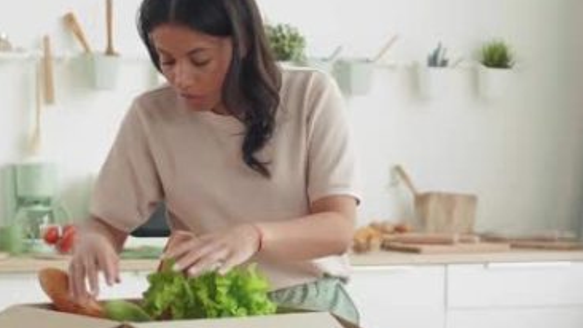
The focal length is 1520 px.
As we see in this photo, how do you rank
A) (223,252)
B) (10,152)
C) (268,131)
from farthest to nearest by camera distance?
(10,152) → (268,131) → (223,252)

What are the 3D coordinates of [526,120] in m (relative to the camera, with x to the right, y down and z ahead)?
(0.84, -0.16, 5.42)

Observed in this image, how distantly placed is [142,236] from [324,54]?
2.95 ft

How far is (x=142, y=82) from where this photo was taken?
5009mm

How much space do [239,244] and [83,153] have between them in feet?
10.1

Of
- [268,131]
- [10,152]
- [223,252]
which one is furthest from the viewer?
[10,152]

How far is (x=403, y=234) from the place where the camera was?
4.94 meters

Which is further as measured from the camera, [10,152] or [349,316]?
[10,152]

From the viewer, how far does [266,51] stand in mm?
2240

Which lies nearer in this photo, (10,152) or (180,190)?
(180,190)

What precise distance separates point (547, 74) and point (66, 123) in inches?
67.9

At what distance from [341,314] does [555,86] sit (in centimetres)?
333

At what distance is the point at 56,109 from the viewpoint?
16.2 feet

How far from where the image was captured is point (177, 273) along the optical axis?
1.82m

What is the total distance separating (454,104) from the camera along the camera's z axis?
534 cm

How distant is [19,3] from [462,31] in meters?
1.54

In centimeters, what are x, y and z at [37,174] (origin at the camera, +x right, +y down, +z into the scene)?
(-80, 3, 479)

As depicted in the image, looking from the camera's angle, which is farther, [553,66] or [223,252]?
[553,66]

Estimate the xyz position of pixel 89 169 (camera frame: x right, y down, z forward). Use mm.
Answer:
(-654, 18, 4955)

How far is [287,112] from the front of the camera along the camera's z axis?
2239 millimetres

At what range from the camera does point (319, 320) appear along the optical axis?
1786 millimetres

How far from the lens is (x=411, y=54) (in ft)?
17.3

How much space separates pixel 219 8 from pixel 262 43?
0.10 m
